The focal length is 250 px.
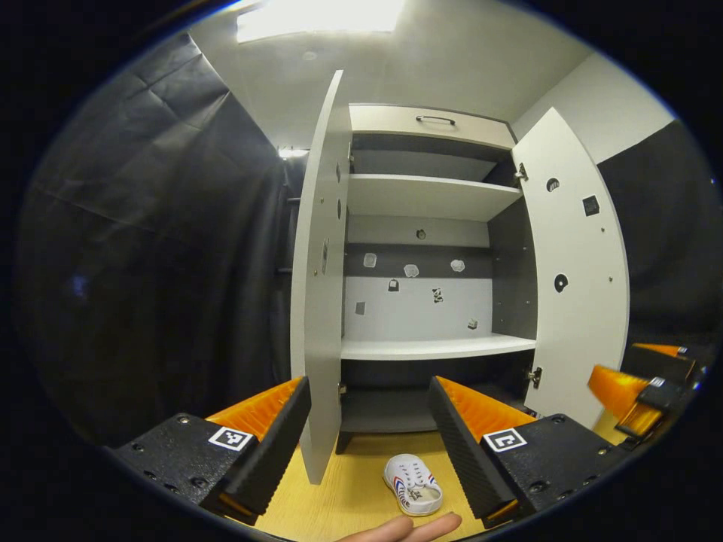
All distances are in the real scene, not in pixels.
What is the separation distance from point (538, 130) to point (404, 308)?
0.711 metres

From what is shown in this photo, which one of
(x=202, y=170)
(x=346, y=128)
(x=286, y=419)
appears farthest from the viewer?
(x=202, y=170)

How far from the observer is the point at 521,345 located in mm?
419

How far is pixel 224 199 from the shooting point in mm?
749

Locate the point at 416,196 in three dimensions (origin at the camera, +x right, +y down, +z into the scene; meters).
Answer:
(0.151, -0.237, 0.632)

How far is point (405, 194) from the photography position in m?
0.627

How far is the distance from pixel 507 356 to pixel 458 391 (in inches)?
23.35

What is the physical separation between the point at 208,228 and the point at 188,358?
0.482m

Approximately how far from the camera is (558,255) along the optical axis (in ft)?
1.235

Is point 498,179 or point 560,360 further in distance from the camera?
point 498,179

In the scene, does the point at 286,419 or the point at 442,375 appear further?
the point at 442,375

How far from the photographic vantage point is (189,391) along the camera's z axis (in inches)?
20.00

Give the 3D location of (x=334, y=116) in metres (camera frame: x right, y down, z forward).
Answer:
(-0.043, -0.258, 0.283)

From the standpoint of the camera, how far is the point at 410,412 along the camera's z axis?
468mm

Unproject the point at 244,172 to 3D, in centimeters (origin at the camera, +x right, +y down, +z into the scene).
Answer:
(-50.5, -47.9, 86.1)

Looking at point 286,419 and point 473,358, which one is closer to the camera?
point 286,419

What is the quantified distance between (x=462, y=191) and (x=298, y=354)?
0.598 meters

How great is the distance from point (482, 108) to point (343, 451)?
7.949 ft

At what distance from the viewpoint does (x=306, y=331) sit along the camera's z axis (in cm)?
21.0

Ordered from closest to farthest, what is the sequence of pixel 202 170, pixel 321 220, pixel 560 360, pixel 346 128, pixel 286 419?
pixel 286 419, pixel 321 220, pixel 560 360, pixel 346 128, pixel 202 170

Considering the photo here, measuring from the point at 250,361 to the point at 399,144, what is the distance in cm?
107.3

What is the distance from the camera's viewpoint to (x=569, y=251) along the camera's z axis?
0.339 metres

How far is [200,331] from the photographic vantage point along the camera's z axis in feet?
2.069
